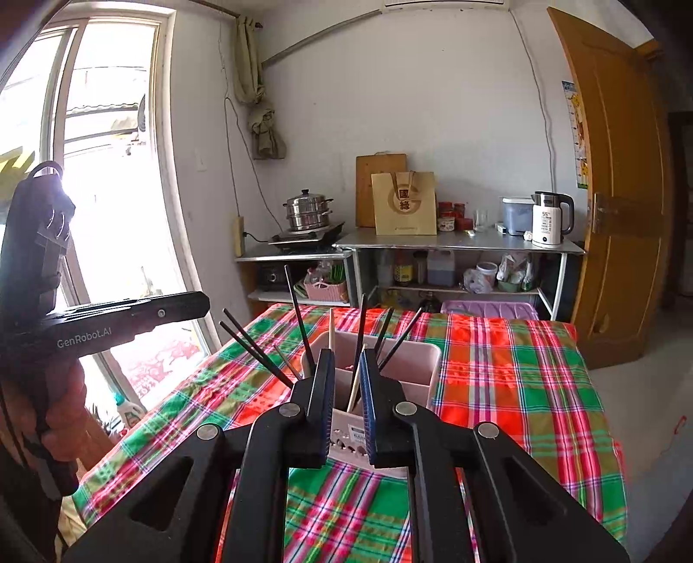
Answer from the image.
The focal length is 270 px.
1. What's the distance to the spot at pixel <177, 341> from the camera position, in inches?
Roughly 73.8in.
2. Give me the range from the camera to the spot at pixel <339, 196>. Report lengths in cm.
I'd say 163.1cm.
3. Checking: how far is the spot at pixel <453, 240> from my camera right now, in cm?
Looks like 115.1cm.
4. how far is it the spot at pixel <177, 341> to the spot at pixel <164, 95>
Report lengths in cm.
182.1cm
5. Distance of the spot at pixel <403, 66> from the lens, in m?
It's about 1.141m away.
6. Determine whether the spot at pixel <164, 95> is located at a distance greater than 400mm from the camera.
yes
